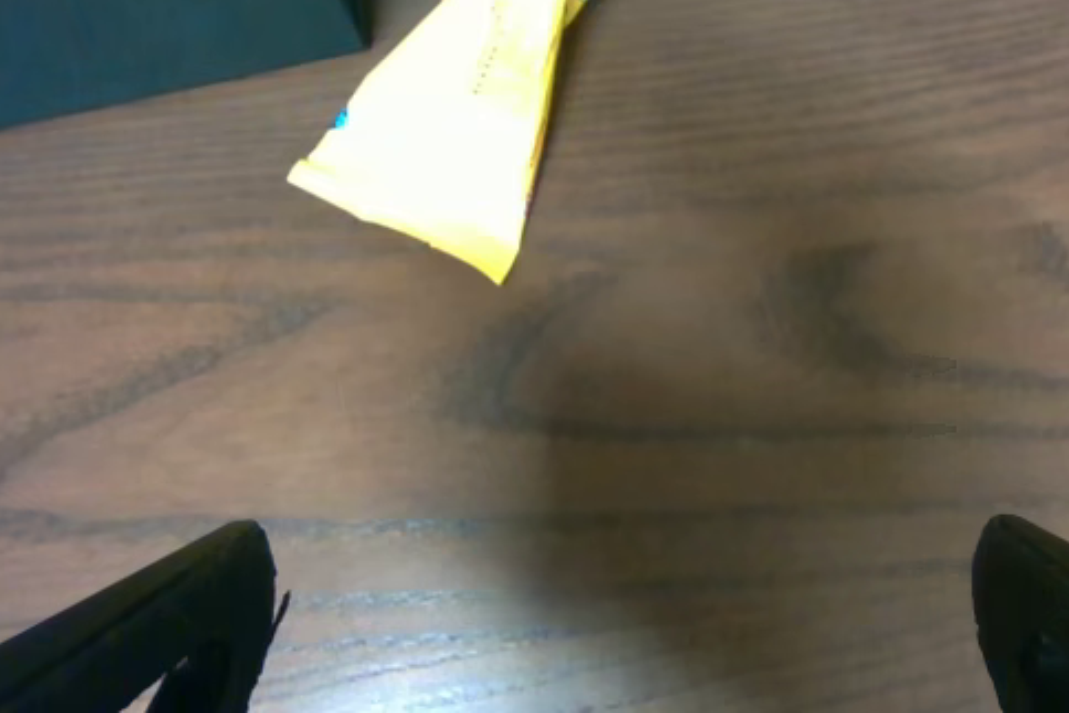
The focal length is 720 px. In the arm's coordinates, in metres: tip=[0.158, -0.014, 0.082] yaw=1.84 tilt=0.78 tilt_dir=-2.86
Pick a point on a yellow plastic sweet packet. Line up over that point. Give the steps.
Yellow plastic sweet packet: at (425, 160)
Where the gripper would land: (614, 577)
Gap right in the image ~ -0.055 m
Gap up in the image ~ 0.110 m
Image right, in the arm's axes = (cos(yaw), sin(yaw)) = (cos(1.84), sin(1.84)) = (-0.266, 0.964)
Image up, in the arm's axes = (-sin(yaw), cos(yaw)) = (-0.964, -0.266)
Move = gap right * image right + gap up * image up = -0.055 * (-0.266, 0.964) + 0.110 * (-0.964, -0.266) = (-0.091, -0.082) m
Target = tip + move = (0.158, -0.014) + (-0.091, -0.082) = (0.067, -0.096) m
Distance to move = sqrt((-0.091)**2 + (-0.082)**2) = 0.122 m
Lined up before the move (within 0.02 m)? 0.122 >= 0.02, so no
